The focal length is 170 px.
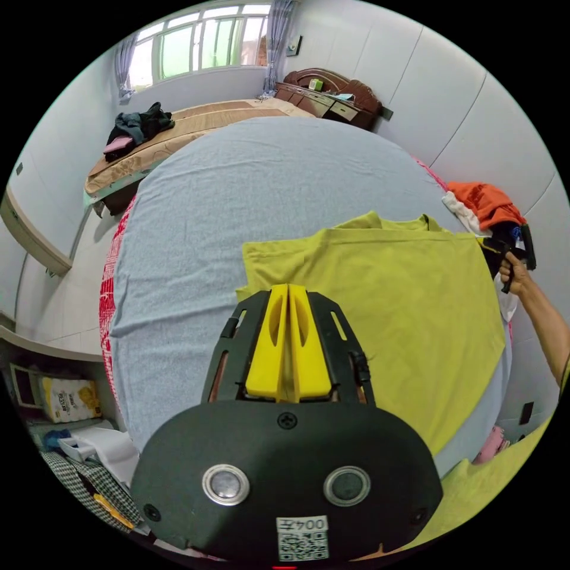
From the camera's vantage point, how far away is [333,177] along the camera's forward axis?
0.340 metres

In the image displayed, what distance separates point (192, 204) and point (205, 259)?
5.21 inches

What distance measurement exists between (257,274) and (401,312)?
0.734 feet

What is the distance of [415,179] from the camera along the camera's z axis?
18.40 inches

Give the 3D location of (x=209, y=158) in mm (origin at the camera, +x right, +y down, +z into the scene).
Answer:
(-202, -334, 316)

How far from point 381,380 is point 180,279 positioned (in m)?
0.313

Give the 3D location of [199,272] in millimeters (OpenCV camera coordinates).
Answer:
(-129, -28, 220)

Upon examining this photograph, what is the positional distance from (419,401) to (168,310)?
0.400 m

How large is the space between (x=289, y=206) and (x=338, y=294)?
0.180 metres

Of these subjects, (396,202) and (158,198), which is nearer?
(158,198)

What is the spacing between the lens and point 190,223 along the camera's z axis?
24.5cm

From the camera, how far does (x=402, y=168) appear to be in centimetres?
47.2

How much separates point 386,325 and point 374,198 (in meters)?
0.305

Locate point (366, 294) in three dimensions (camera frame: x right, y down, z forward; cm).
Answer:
(11.2, 0.4, 22.8)

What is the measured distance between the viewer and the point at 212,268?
0.737 ft

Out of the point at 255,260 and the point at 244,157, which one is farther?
the point at 244,157

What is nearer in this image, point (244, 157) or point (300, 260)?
point (300, 260)

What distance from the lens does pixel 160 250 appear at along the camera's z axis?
221 mm

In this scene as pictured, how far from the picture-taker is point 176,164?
0.301 meters

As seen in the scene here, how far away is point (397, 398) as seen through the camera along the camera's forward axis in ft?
0.591

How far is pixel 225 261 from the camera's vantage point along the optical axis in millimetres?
230
